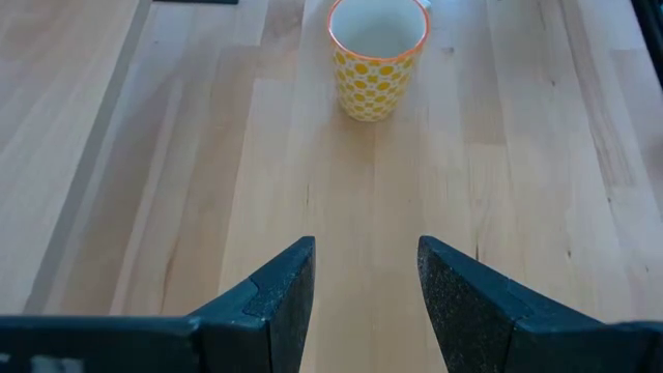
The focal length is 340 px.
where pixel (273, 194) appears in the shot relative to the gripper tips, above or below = Above
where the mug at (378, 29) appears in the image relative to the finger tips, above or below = Above
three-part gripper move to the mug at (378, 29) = Right 3.2 cm, up 9.1 cm and forward 26.4 cm
